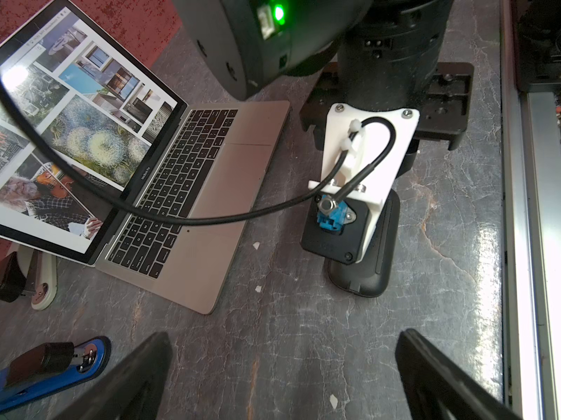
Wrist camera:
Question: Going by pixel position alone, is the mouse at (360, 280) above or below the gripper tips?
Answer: above

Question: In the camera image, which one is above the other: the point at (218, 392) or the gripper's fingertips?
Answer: the gripper's fingertips

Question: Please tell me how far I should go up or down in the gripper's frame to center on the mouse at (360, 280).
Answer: down: 5.7 cm

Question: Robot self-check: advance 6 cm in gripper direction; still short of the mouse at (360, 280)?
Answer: yes

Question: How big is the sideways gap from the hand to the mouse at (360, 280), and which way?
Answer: right: 6.7 cm

